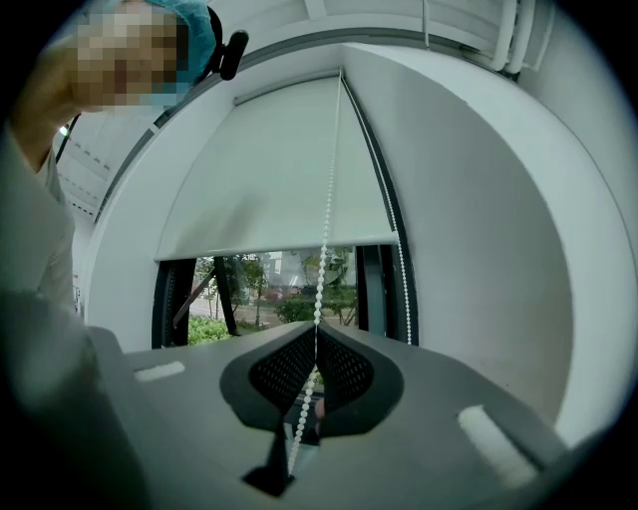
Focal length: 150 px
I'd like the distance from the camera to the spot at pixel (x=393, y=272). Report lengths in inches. 10.1 inches.
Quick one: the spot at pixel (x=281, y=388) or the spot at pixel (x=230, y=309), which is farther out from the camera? The spot at pixel (x=230, y=309).
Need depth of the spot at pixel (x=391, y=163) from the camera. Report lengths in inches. 11.6 inches.
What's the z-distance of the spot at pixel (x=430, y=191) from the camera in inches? 6.4 inches.
